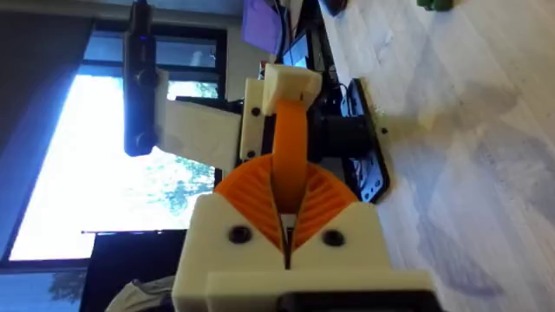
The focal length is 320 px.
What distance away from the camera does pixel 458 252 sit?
28.6 cm

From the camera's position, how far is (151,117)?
0.320 m

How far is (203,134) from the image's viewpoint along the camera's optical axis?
12.34 inches

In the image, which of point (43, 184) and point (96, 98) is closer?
point (43, 184)

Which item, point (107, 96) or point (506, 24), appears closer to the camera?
point (506, 24)

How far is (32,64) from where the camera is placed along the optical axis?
272.3 centimetres

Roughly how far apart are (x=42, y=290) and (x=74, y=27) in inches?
91.80

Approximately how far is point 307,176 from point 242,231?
5.1 cm

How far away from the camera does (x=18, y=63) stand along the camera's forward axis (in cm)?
269.7

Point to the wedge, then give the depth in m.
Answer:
[290, 143], 0.183 m

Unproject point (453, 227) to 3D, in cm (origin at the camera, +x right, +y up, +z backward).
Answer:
(16.0, -7.1, -29.4)

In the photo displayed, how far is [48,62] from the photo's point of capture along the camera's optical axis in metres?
2.770

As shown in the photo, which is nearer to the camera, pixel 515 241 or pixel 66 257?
pixel 515 241

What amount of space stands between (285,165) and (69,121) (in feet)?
10.023

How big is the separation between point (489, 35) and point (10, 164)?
3.014 metres

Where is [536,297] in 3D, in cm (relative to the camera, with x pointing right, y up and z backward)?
(17.2, -9.9, -21.3)

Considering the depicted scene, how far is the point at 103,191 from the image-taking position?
2479 mm

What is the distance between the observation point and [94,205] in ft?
7.910
